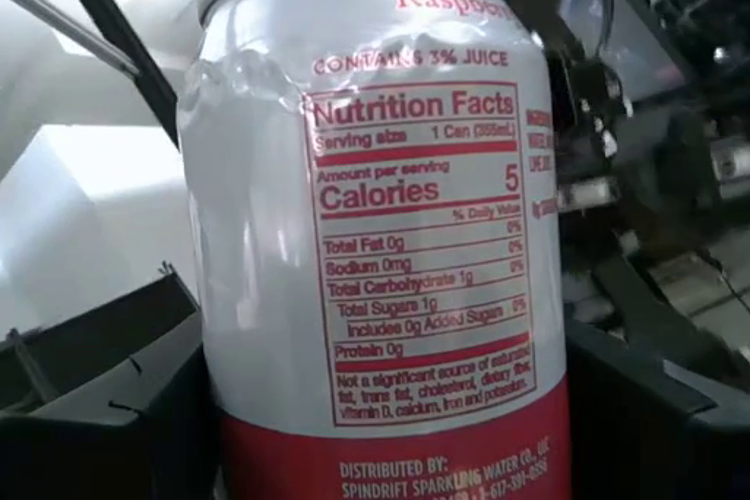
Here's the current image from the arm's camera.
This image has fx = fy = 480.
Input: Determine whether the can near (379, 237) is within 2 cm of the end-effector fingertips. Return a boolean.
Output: false
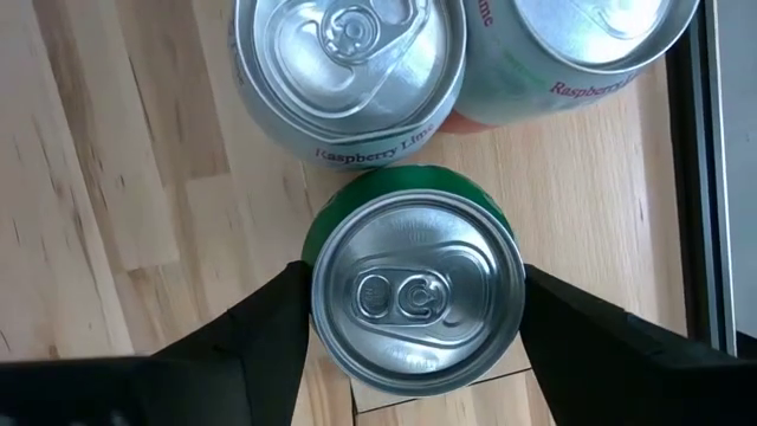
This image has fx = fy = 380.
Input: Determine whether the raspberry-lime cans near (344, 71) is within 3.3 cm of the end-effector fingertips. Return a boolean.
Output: false
